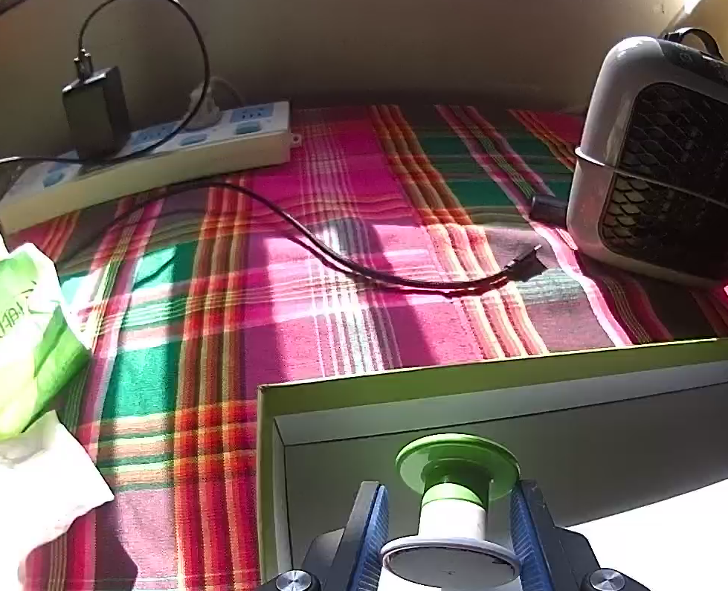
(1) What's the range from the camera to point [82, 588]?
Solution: 117 mm
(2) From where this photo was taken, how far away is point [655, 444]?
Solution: 150 mm
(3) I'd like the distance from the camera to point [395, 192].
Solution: 292 mm
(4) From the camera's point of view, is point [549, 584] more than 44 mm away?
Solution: Yep
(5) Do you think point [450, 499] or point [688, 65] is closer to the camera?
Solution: Point [450, 499]
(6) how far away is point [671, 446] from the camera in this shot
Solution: 148 mm
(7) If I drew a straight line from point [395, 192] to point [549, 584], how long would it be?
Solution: 255 mm
